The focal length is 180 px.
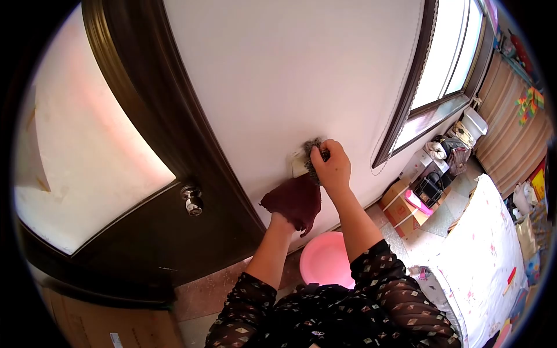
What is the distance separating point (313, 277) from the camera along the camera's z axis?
834mm

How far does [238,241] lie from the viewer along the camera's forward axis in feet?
3.43

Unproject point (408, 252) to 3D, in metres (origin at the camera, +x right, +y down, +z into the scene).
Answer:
(0.976, 0.578, 1.116)

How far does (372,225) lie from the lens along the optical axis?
29.4cm

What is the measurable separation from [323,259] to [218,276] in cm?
82.1

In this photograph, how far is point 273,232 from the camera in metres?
0.35

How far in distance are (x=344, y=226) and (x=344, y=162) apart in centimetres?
11.8

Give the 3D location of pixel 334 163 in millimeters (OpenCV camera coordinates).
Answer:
(87, -32, 327)

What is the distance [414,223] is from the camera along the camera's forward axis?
993 mm

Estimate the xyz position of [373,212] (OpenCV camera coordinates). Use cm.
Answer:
(70.6, 26.0, 134.1)

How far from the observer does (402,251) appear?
3.684ft

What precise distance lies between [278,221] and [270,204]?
3.9 cm

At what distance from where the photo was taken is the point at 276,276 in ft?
1.05

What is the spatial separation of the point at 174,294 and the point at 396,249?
1.80m

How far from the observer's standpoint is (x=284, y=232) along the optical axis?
13.91 inches

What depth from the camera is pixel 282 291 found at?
42.85 inches
